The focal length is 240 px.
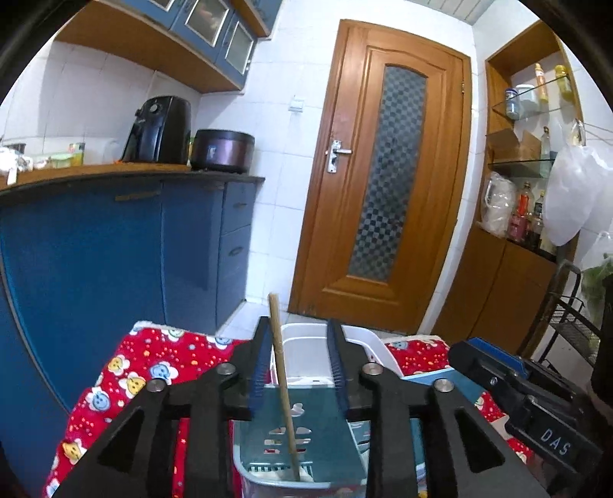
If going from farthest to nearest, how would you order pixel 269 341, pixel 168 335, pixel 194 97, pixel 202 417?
pixel 194 97
pixel 168 335
pixel 269 341
pixel 202 417

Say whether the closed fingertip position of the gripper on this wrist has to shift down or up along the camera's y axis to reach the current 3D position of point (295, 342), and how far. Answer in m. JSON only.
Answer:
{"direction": "down", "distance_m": 0.060}

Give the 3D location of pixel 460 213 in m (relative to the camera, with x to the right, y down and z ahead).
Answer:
(0.919, -0.287, 1.130)

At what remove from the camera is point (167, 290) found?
0.665m

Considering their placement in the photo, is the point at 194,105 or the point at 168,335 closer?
the point at 168,335

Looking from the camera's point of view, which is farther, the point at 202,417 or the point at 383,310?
the point at 383,310

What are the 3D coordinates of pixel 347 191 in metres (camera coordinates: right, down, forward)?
(0.240, -0.375, 1.200)

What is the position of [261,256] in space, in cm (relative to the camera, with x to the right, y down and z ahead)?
(-24.5, -4.0, 141.5)

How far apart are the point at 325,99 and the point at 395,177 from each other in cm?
57.7

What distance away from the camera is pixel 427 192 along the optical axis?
3.728 ft

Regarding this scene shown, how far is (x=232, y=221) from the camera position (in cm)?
106.5

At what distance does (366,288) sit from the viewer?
4.442ft

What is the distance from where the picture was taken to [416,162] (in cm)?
110.0

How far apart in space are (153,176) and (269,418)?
0.588m

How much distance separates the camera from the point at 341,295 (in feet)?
4.544

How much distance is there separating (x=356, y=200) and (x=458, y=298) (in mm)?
762

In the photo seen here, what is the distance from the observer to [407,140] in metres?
1.068

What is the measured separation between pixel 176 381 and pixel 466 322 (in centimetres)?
116.0

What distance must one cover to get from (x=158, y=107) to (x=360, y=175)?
3.281 ft

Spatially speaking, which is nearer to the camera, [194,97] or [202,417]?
[202,417]

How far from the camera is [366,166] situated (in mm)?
1143

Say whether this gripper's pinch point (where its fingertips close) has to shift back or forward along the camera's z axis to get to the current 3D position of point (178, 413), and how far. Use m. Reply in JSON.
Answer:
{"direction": "back", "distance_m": 0.070}

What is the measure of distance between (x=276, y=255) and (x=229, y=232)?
39.8 centimetres

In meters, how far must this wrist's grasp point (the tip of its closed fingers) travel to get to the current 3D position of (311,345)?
0.162

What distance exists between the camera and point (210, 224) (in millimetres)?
868

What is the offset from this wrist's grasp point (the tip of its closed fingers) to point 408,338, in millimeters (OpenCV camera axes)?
(199, 106, 263)

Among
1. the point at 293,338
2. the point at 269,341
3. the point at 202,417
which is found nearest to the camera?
the point at 202,417
